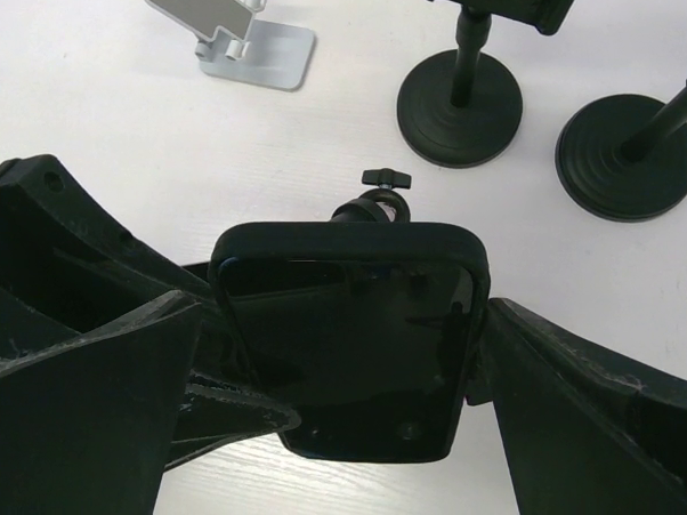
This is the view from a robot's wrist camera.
To bring the tool in line with the phone stand located at (268, 66), nudge it left.
Along where the gripper points, the separation between its tips and the phone stand located at (268, 66) is 360mm.
